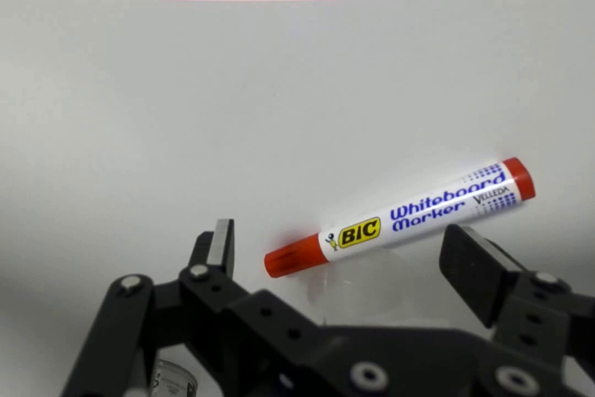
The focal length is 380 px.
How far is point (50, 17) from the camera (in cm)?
16.1
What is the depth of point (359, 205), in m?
0.20
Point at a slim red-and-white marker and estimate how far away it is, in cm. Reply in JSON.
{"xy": [418, 220], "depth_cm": 18.4}
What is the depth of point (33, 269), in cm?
27.0
